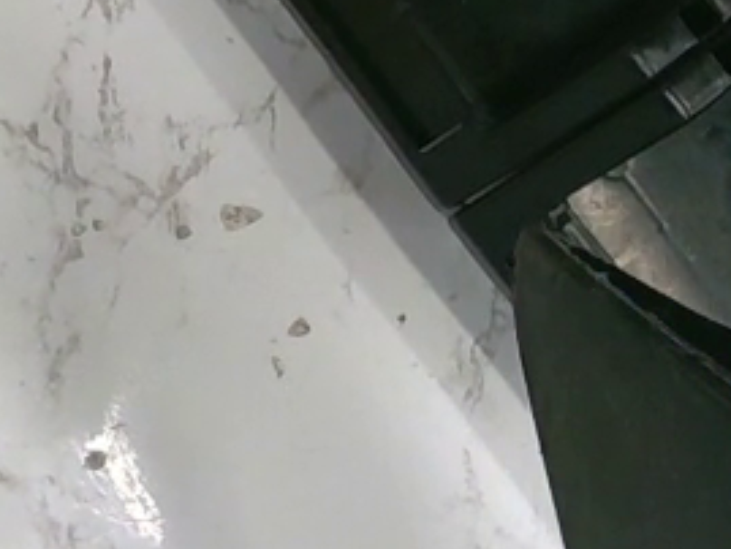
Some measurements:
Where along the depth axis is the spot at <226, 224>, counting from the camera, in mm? 287 mm.
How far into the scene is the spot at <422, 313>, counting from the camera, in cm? 29.4 cm.
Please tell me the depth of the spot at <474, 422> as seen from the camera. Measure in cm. 29.5 cm.
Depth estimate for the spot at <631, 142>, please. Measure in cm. 22.9 cm.
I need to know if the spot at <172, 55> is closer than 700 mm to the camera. Yes.
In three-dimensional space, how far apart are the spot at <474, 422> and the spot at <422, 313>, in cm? 3.1 cm.
